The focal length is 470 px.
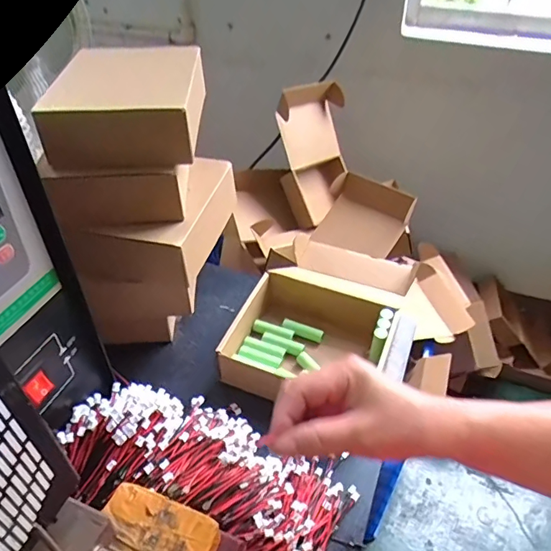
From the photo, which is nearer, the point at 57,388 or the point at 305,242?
the point at 57,388

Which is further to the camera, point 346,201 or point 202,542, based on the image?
point 346,201

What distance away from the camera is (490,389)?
1350 mm

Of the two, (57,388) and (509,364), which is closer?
(57,388)

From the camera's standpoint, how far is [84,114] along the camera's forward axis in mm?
417

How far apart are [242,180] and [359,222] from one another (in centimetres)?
32.1

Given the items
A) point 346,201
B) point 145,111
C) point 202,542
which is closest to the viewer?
point 202,542

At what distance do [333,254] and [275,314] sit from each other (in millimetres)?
164

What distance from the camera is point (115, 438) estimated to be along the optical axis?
1.247 feet

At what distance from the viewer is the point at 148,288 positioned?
0.491 m

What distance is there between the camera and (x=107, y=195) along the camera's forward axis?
44.0cm

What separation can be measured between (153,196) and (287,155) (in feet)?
2.415

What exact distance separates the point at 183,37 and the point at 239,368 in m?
1.266

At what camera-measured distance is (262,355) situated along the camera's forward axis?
0.530 meters

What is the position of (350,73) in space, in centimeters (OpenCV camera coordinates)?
(19.2, -51.8, 121.8)

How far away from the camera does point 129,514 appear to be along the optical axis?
32.1 cm

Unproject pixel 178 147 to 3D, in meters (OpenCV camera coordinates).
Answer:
(-0.089, -0.117, 0.433)

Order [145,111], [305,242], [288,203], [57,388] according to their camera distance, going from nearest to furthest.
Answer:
[57,388] → [145,111] → [305,242] → [288,203]

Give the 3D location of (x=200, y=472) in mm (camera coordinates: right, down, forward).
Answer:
(-60, 159, 383)

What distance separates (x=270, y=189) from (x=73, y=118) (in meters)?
0.772

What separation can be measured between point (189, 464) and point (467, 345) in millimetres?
873

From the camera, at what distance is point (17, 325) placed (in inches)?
12.43

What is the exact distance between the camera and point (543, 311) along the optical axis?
1.440 meters
